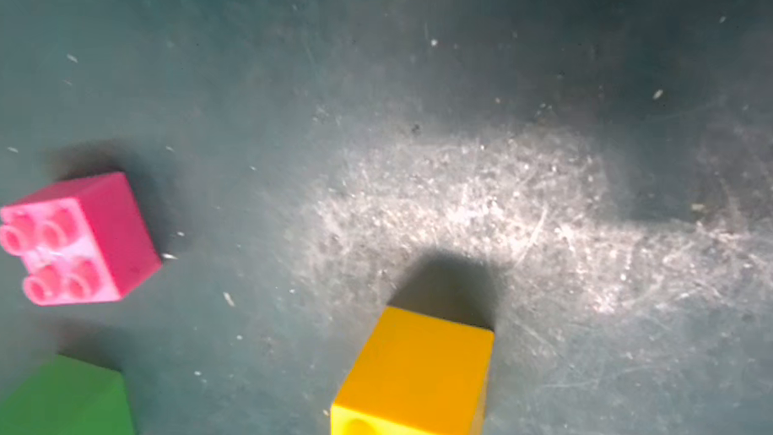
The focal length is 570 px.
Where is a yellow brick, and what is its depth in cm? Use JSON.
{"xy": [408, 407], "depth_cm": 13.1}
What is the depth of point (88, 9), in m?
0.16
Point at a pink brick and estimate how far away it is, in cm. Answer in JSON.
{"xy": [75, 231], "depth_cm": 16.3}
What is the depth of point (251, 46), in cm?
14.9
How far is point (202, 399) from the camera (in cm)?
20.5
